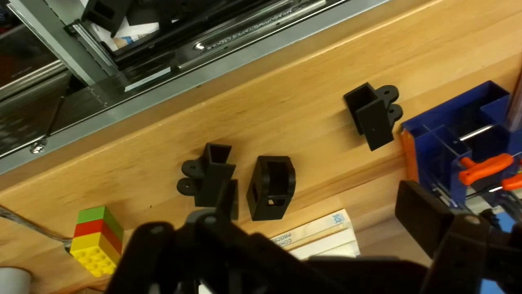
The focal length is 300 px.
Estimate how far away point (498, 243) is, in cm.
11.1
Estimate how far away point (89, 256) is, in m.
0.352
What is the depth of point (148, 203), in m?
0.401
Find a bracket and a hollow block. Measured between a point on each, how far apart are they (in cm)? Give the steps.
Bracket: pixel (375, 127), depth ~ 35.0 cm
Hollow block: pixel (264, 191), depth ~ 37.3 cm
Difference in the image plane ~ 15.1 cm
Depth difference = 37.3 - 35.0 = 2.3 cm
Straight-line distance = sqrt(difference in the image plane**2 + depth difference**2) = sqrt(15.1**2 + 2.3**2) = 15.3 cm
